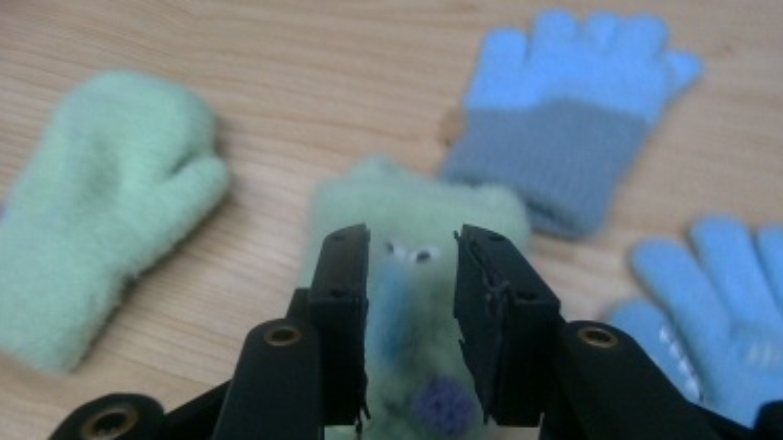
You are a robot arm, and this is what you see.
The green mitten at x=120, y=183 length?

106 mm

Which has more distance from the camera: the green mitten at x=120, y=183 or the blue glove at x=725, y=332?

the green mitten

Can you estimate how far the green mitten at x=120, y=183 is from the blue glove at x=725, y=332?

201 mm

